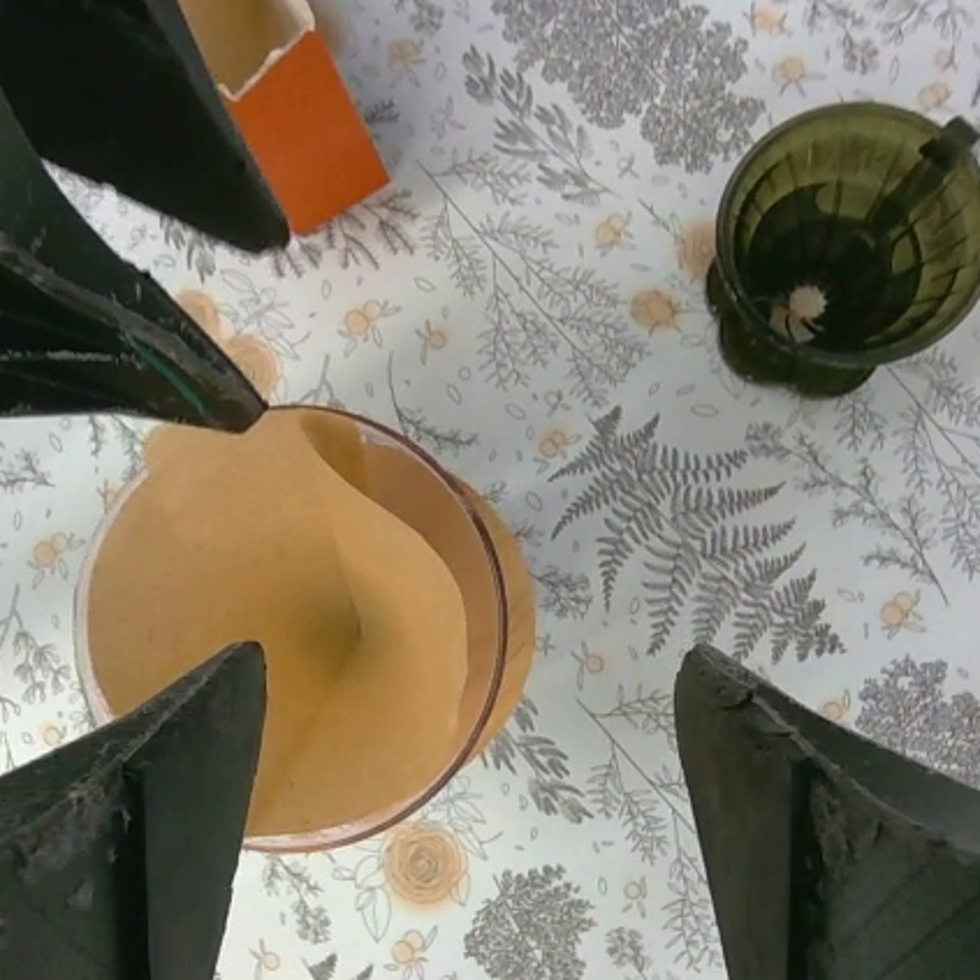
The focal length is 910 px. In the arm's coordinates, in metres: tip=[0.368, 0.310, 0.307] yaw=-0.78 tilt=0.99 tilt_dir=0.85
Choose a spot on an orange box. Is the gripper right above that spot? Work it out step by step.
Orange box: at (269, 63)
Going straight down, the gripper lands at: (502, 662)
Error right in the image ≈ -0.090 m
Error up in the image ≈ 0.223 m
Image right, in the arm's axes = (cos(yaw), sin(yaw)) = (cos(-0.78), sin(-0.78)) = (0.711, -0.703)
Image up, in the arm's axes = (-sin(yaw), cos(yaw)) = (0.703, 0.711)
Move = error right · image right + error up · image up = -0.090 · (0.711, -0.703) + 0.223 · (0.703, 0.711) = (0.093, 0.222) m
Goal = tip + move = (0.368, 0.310) + (0.093, 0.222) = (0.461, 0.532) m
Length of the move = √(0.093² + 0.222²) = 0.241 m
Lined up (within 0.02 m)? 0.241 ≥ 0.02, so no
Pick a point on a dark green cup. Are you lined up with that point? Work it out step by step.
Dark green cup: at (858, 221)
Going straight down, the gripper lands at: (502, 662)
Error right in the image ≈ 0.149 m
Error up in the image ≈ 0.189 m
Image right, in the arm's axes = (cos(yaw), sin(yaw)) = (cos(-0.78), sin(-0.78)) = (0.711, -0.703)
Image up, in the arm's axes = (-sin(yaw), cos(yaw)) = (0.703, 0.711)
Move = error right · image right + error up · image up = 0.149 · (0.711, -0.703) + 0.189 · (0.703, 0.711) = (0.239, 0.030) m
Goal = tip + move = (0.368, 0.310) + (0.239, 0.030) = (0.607, 0.340) m
Length of the move = √(0.239² + 0.030²) = 0.241 m
Lined up (within 0.02 m)? 0.241 ≥ 0.02, so no
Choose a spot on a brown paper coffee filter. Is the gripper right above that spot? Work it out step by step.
Brown paper coffee filter: at (249, 538)
Going straight down, the gripper lands at: (502, 662)
Error right in the image ≈ -0.075 m
Error up in the image ≈ 0.036 m
Image right, in the arm's axes = (cos(yaw), sin(yaw)) = (cos(-0.78), sin(-0.78)) = (0.711, -0.703)
Image up, in the arm's axes = (-sin(yaw), cos(yaw)) = (0.703, 0.711)
Move = error right · image right + error up · image up = -0.075 · (0.711, -0.703) + 0.036 · (0.703, 0.711) = (-0.028, 0.078) m
Goal = tip + move = (0.368, 0.310) + (-0.028, 0.078) = (0.340, 0.388) m
Length of the move = √((-0.028)² + 0.078²) = 0.083 m
Lined up (within 0.02 m)? 0.083 ≥ 0.02, so no
